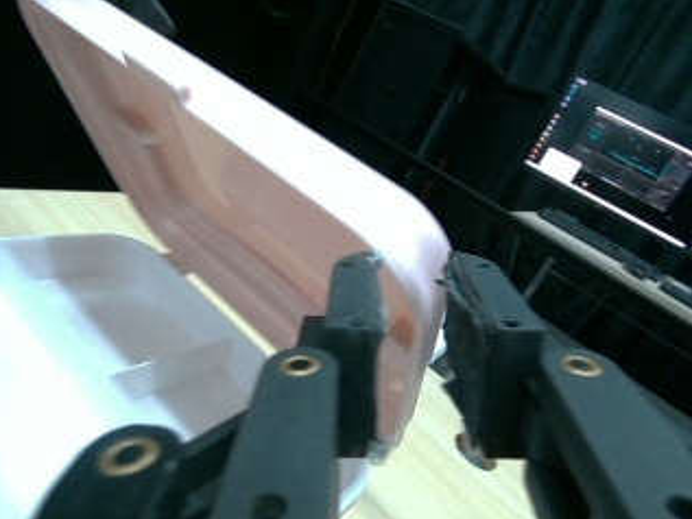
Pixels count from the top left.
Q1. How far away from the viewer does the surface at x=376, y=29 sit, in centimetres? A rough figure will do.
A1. about 174 centimetres

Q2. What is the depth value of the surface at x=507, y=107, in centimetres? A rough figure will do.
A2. about 210 centimetres

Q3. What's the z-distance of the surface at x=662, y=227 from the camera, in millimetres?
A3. about 1578 millimetres

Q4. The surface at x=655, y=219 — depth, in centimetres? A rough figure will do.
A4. about 159 centimetres

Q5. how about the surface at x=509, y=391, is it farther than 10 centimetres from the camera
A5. no

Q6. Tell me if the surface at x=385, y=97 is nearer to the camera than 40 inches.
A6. no

